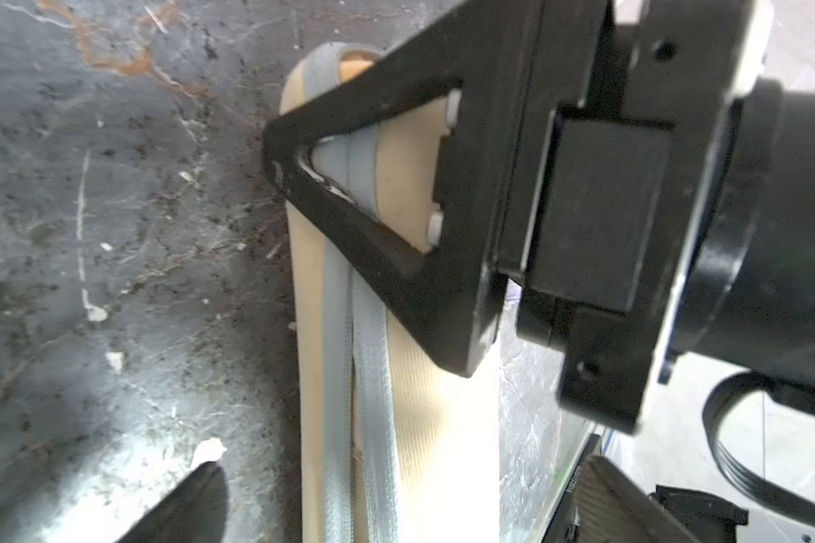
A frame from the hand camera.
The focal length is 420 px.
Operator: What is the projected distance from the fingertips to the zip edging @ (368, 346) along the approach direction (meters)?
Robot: 0.029 m
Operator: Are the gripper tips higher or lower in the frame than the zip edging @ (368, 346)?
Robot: lower
